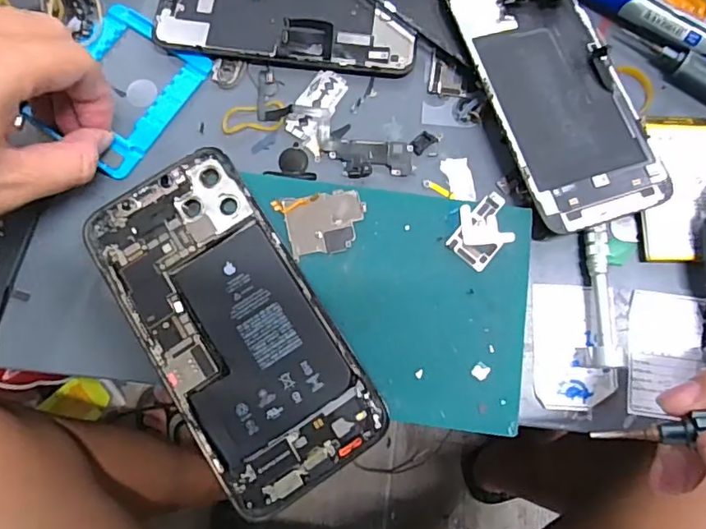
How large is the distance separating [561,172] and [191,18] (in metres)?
0.219

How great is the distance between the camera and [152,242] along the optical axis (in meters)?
0.266

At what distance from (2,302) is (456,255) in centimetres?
22.8

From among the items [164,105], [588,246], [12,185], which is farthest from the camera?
[164,105]

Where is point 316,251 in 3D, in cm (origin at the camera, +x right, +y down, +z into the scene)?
(-1.7, -0.7, 27.0)

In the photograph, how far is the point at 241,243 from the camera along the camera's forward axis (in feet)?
0.866

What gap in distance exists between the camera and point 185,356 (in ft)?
0.855

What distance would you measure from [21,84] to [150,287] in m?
0.100

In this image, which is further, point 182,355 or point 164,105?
point 164,105

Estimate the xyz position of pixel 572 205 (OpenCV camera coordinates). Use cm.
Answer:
(10.9, -2.9, 26.6)

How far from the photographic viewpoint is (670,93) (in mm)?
289

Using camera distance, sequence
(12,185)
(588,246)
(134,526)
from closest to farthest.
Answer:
1. (12,185)
2. (588,246)
3. (134,526)

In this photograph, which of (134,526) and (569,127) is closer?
(569,127)

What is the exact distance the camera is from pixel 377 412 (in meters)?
0.255

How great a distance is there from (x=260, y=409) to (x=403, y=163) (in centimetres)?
14.0

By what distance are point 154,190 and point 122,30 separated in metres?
0.109

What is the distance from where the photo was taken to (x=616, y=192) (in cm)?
26.9

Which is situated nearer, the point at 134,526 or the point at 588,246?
the point at 588,246

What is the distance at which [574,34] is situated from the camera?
290 mm

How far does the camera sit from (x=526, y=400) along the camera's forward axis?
271 mm

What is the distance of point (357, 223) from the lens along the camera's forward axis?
0.884ft

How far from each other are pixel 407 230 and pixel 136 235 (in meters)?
0.131

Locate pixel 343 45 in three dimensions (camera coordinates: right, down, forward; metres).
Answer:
(-0.005, -0.121, 0.296)
